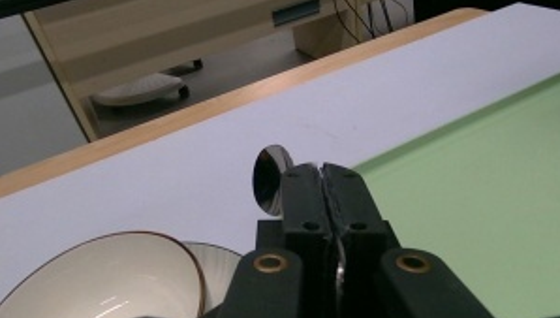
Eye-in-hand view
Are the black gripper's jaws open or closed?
The gripper's jaws are closed, or very nearly so.
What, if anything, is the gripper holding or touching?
It appears to be holding a shiny metal utensil that looks like a spoon.
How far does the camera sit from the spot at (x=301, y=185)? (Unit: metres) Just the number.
0.107
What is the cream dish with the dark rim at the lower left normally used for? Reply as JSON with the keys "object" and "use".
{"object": "bowl", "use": "holding or serving food"}
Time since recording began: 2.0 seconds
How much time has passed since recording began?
2.0 seconds
